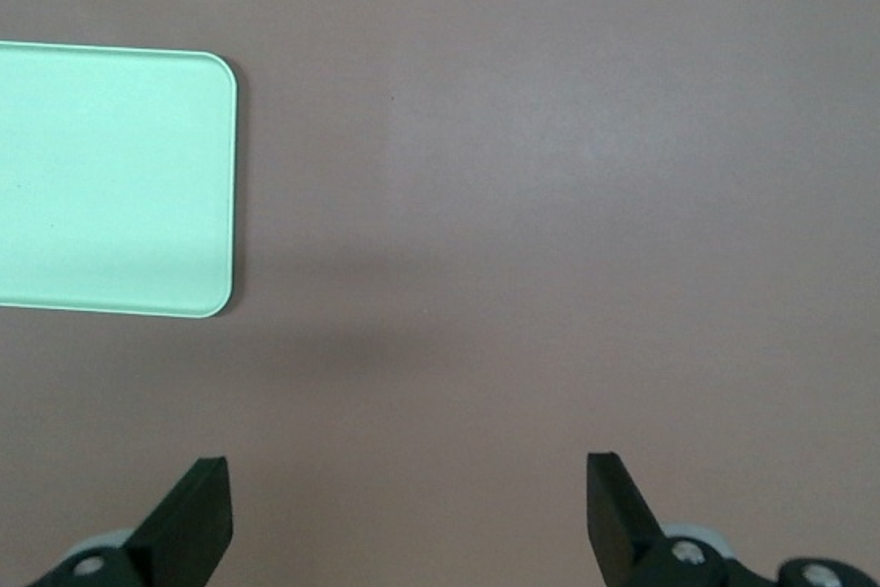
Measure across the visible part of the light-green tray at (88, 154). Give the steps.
Actual size ~ 26.6 cm
Edge pixels: (79, 309), (94, 47)
Size in the image = sqrt((94 - 79)**2 + (309 - 47)**2) = 262 px
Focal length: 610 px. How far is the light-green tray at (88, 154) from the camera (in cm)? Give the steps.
Depth = focal length * actual size / size in the image = 610 * 26.6 / 262 = 61.9 cm
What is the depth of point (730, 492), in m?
0.630
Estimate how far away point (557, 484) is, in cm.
63.3
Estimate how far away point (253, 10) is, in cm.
59.4
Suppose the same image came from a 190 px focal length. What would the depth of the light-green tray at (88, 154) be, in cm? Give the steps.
Depth = focal length * actual size / size in the image = 190 * 26.6 / 262 = 19.3 cm
